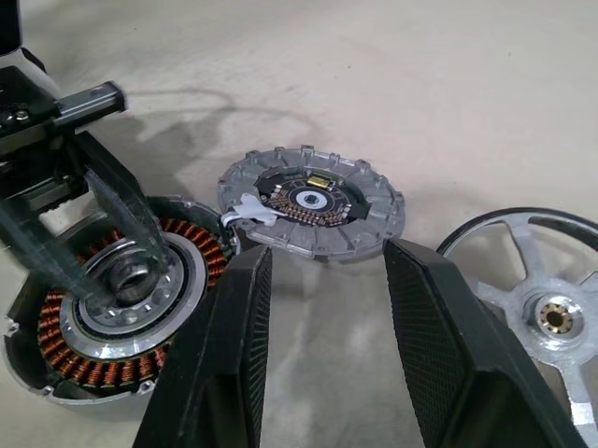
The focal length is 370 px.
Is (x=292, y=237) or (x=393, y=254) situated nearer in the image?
(x=393, y=254)

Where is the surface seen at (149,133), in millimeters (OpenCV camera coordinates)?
(-103, -64, 261)

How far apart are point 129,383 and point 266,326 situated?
7.3cm

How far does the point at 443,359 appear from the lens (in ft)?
0.210

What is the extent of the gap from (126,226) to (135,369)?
0.184ft

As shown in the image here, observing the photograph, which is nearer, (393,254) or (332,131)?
(393,254)

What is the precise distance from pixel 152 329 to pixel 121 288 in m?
0.030

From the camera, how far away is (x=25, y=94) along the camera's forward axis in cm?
14.2

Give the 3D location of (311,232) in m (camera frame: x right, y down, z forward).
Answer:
(0.007, 0.004, 0.154)

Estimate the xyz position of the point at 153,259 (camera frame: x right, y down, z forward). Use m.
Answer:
(-0.057, 0.015, 0.149)

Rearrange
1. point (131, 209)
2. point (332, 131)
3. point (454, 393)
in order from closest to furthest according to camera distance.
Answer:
1. point (454, 393)
2. point (131, 209)
3. point (332, 131)

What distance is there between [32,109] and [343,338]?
14.9 cm

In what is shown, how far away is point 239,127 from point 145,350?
6.76 inches

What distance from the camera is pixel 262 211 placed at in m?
0.158

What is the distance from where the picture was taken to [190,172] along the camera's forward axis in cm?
23.0

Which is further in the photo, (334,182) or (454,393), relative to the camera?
(334,182)

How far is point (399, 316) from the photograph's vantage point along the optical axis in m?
0.090

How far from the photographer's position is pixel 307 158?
195mm

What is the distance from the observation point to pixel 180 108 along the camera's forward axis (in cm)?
27.8

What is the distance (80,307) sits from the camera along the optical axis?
0.447ft

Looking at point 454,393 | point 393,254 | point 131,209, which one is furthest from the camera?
point 131,209

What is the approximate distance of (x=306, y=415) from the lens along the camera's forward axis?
133 mm
